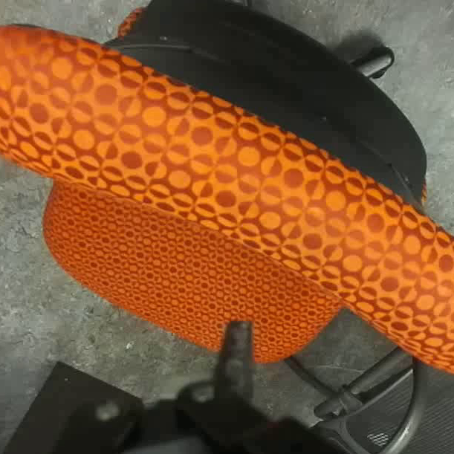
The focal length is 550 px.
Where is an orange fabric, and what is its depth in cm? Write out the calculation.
Pixel: (100, 123)
Opposite edges: (222, 235), (276, 125)
Size in pixels = √((276 - 222)² + (235 - 125)²) = 123 px
Physical size ≈ 7.8 cm
Distance from the camera = focal length × physical size / size in pixels = 550 × 7.8 / 123 = 34.9 cm
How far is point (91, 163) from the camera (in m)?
0.34
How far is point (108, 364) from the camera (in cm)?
164.7
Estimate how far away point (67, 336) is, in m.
1.60
